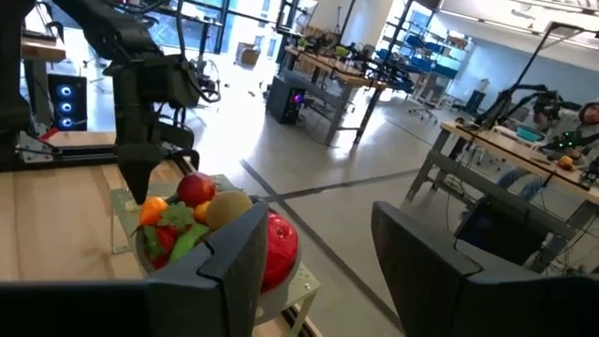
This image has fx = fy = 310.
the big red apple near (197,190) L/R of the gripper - Left
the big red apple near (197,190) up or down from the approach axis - Down
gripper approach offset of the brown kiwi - 0.207 metres
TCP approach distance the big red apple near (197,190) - 0.270 metres
